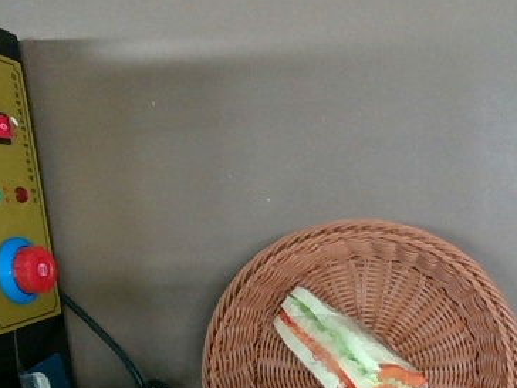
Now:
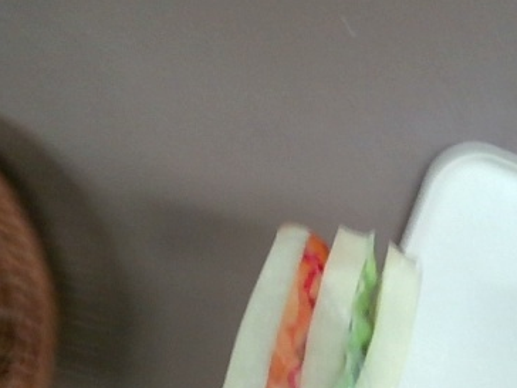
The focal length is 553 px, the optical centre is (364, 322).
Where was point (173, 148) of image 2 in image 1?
out of view
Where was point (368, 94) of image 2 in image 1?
out of view
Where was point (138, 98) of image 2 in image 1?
out of view
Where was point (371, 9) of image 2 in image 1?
out of view
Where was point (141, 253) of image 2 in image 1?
out of view
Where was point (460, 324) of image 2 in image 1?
out of view
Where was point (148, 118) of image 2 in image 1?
out of view
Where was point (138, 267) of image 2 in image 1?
out of view
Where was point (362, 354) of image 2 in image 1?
out of view
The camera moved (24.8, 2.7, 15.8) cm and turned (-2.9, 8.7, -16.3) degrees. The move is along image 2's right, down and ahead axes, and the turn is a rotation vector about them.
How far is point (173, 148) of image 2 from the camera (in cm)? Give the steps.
In image 1: out of view, so can't triangulate
Estimated depth ≈ 36.7 cm
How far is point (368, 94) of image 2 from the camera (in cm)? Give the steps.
In image 1: out of view, so can't triangulate
Estimated depth ≈ 36.2 cm
